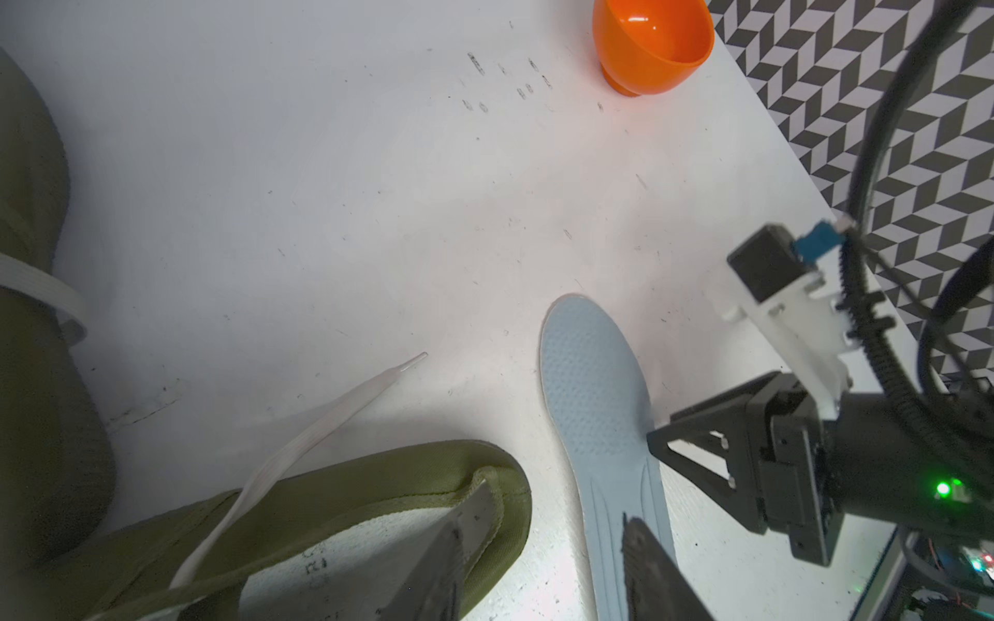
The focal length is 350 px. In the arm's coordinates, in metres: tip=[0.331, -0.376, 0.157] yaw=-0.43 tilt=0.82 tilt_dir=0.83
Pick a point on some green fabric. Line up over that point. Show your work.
Green fabric: pixel (115, 574)
Where the gripper would land: (454, 478)
Gap right in the picture ≈ -0.139 m
Gap up in the picture ≈ -0.031 m
Picture right, in the arm's axes = (cos(yaw), sin(yaw)) = (cos(-0.43), sin(-0.43)) = (0.909, -0.417)
Picture up, in the arm's axes = (-sin(yaw), cos(yaw)) = (0.417, 0.909)
Move = gap right · picture right + gap up · picture up = -0.139 · (0.909, -0.417) + (-0.031) · (0.417, 0.909) = (-0.139, 0.030) m
New position = tip + move = (0.331, -0.376) + (-0.139, 0.030) = (0.192, -0.346) m
Distance to move = √((-0.139)² + 0.030²) = 0.142 m
Lined up to begin with (within 0.02 m)? 0.142 ≥ 0.02, so no
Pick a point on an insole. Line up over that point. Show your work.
Insole: pixel (595, 391)
Where the gripper would land: (454, 478)
Gap right in the picture ≈ 0.108 m
Gap up in the picture ≈ 0.051 m
Picture right, in the arm's axes = (cos(yaw), sin(yaw)) = (cos(-0.43), sin(-0.43)) = (0.909, -0.417)
Picture up, in the arm's axes = (-sin(yaw), cos(yaw)) = (0.417, 0.909)
Move = gap right · picture right + gap up · picture up = 0.108 · (0.909, -0.417) + 0.051 · (0.417, 0.909) = (0.119, 0.001) m
New position = tip + move = (0.331, -0.376) + (0.119, 0.001) = (0.450, -0.375) m
Distance to move = √(0.119² + 0.001²) = 0.119 m
Lined up to begin with (within 0.02 m)? 0.119 ≥ 0.02, so no
